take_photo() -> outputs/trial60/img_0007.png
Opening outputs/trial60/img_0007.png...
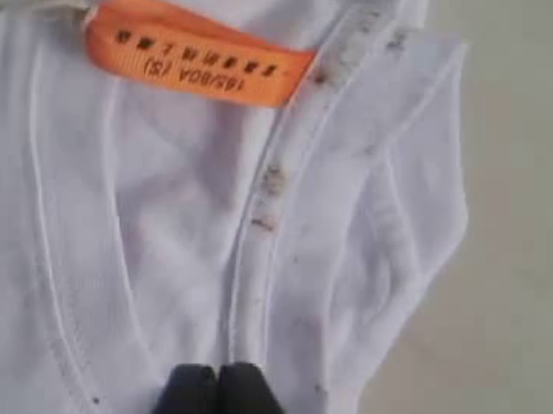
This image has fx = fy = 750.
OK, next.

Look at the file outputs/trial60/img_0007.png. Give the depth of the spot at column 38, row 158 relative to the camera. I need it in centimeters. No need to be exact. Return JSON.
{"value_cm": 20}

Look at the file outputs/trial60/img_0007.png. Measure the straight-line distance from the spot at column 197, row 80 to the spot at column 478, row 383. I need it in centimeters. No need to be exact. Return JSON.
{"value_cm": 11}

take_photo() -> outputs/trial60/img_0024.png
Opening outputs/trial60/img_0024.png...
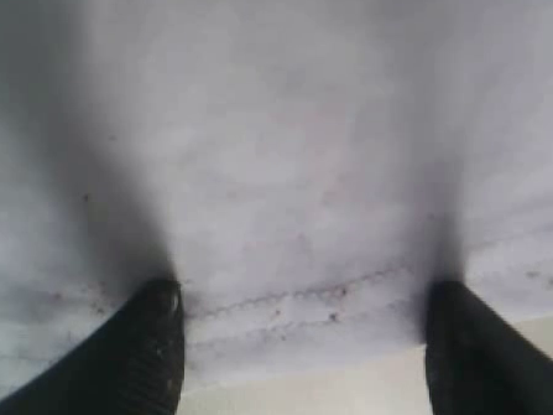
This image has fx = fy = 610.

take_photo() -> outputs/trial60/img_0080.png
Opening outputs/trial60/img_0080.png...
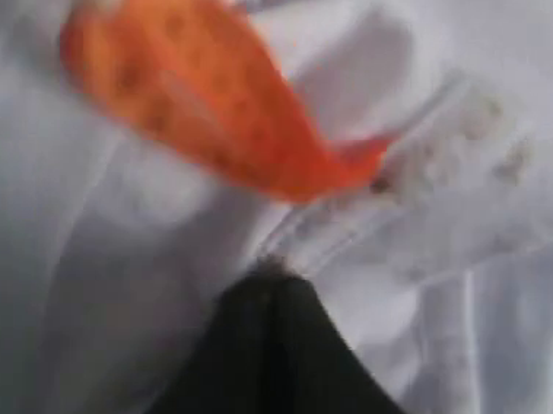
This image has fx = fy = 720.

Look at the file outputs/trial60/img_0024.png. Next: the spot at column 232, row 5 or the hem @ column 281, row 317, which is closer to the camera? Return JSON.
{"value": "spot at column 232, row 5"}

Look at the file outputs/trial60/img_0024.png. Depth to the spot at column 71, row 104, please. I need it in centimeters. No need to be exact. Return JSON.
{"value_cm": 10}

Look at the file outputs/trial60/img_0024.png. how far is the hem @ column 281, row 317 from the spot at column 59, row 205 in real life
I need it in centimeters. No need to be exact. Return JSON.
{"value_cm": 5}

